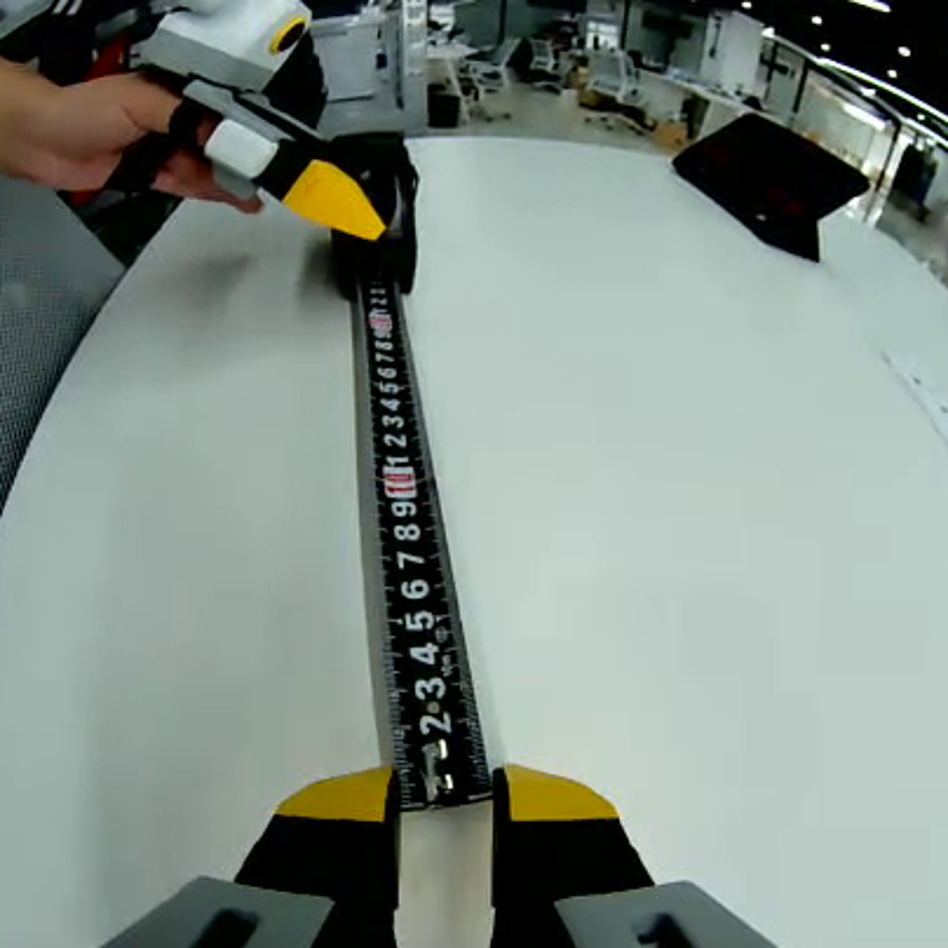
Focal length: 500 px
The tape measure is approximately 24 mm in width.
